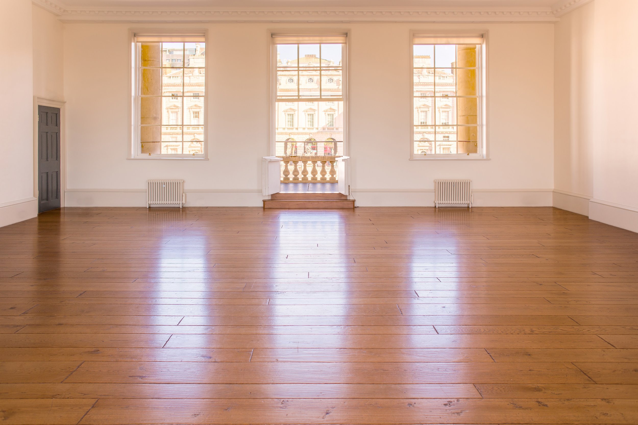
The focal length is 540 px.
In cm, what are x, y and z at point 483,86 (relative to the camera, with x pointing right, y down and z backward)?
(308, -237, -1011)

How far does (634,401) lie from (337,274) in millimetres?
2696

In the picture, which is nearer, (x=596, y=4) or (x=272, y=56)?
(x=596, y=4)

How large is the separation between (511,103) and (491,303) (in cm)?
715

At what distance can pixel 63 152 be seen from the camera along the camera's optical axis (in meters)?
9.98

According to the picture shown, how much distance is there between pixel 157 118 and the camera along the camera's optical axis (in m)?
10.3

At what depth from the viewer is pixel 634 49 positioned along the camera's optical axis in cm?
718

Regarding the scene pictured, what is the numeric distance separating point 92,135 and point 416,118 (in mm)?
6101

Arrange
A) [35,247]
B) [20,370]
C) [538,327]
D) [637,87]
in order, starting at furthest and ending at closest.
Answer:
[637,87], [35,247], [538,327], [20,370]

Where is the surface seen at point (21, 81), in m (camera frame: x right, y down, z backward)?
(-4.53, -1.99, -8.21)

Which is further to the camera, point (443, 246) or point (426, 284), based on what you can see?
point (443, 246)

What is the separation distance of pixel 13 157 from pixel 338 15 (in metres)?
5.88

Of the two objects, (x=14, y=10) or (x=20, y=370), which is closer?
(x=20, y=370)

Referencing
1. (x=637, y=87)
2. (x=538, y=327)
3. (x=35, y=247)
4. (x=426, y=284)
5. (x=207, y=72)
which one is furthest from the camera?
(x=207, y=72)

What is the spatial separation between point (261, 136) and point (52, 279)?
19.6 feet

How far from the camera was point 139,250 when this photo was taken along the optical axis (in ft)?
19.2

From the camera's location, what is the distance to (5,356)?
280cm

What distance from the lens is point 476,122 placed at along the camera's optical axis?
10.2m

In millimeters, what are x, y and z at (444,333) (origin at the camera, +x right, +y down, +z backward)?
(747, 715, -3195)

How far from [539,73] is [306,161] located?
5.18 metres

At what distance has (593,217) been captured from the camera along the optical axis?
8.32 metres

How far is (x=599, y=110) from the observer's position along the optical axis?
820 centimetres

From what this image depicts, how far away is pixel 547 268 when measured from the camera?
4945 mm
